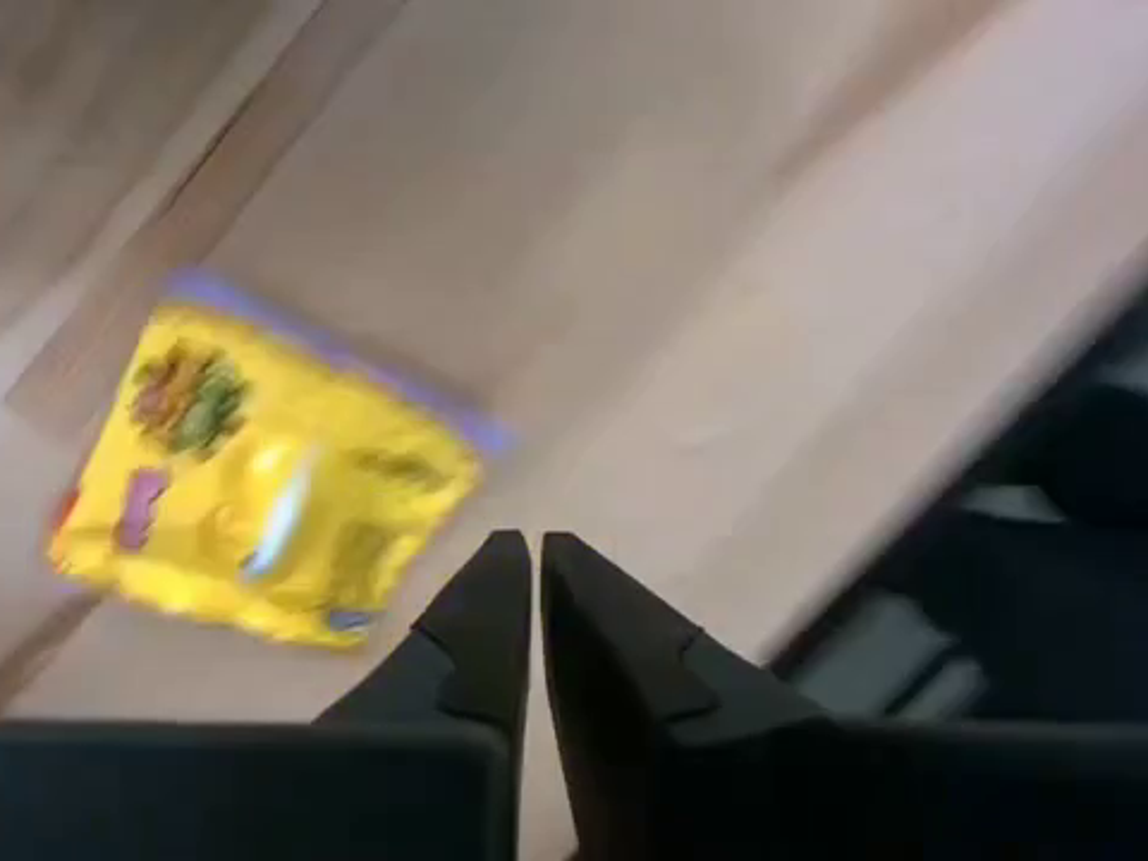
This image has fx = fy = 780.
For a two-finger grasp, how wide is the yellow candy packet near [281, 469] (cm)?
about 7.2 cm

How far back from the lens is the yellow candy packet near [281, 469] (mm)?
about 165 mm

